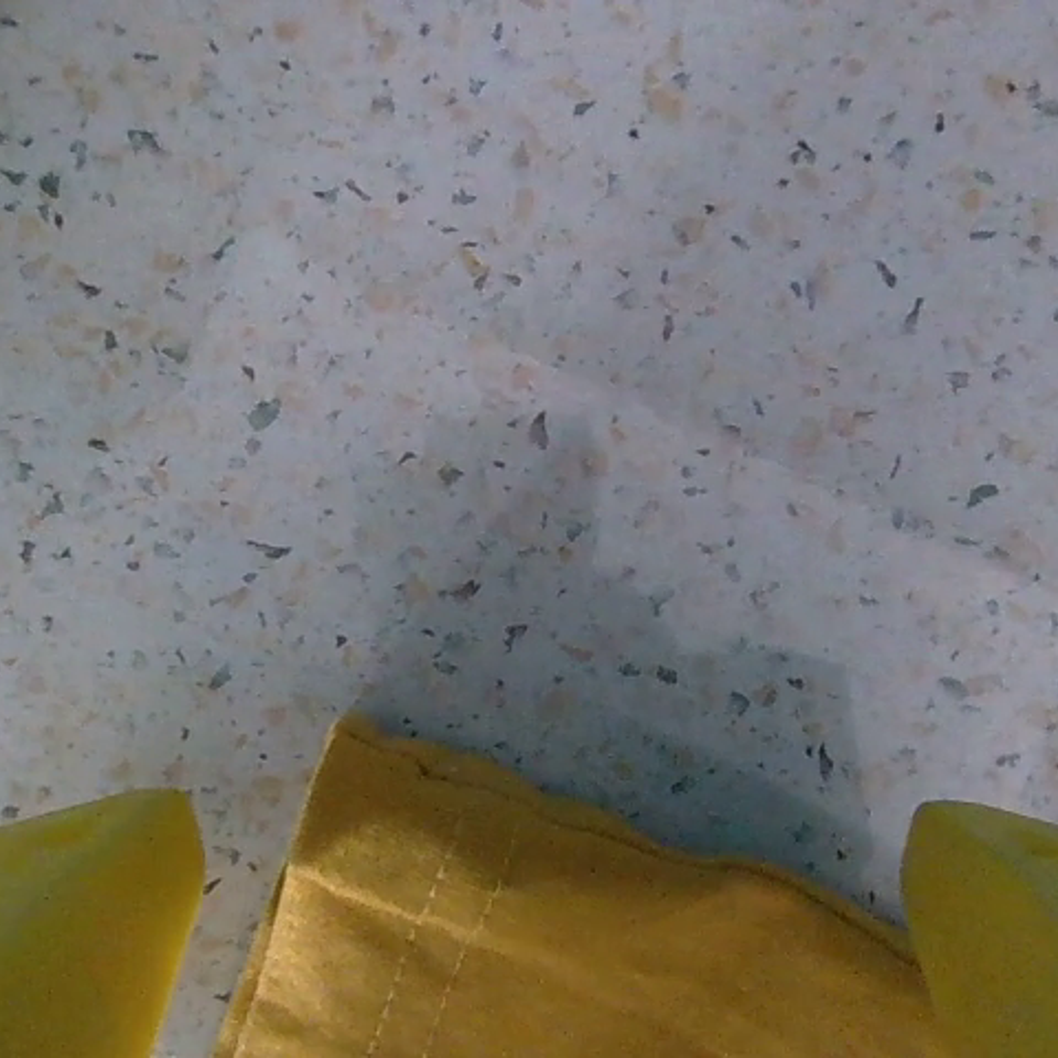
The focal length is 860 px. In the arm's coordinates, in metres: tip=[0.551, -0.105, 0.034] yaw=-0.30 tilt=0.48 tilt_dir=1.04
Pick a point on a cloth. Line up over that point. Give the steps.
Cloth: at (461, 913)
Where the gripper would land: (538, 808)
Error right in the picture ≈ -0.009 m
Error up in the picture ≈ -0.013 m
Picture right, in the arm's axes = (cos(yaw), sin(yaw)) = (cos(-0.30), sin(-0.30)) = (0.955, -0.296)
Picture up, in the arm's axes = (-sin(yaw), cos(yaw)) = (0.296, 0.955)
Move = error right × picture right + error up × picture up = -0.009 × (0.955, -0.296) + (-0.013) × (0.296, 0.955) = (-0.012, -0.010) m
Goal = tip + move = (0.551, -0.105) + (-0.012, -0.010) = (0.539, -0.115) m
Length of the move = √((-0.012)² + (-0.010)²) = 0.016 m
Lined up before the move (within 0.02 m)? 0.016 < 0.02, so yes
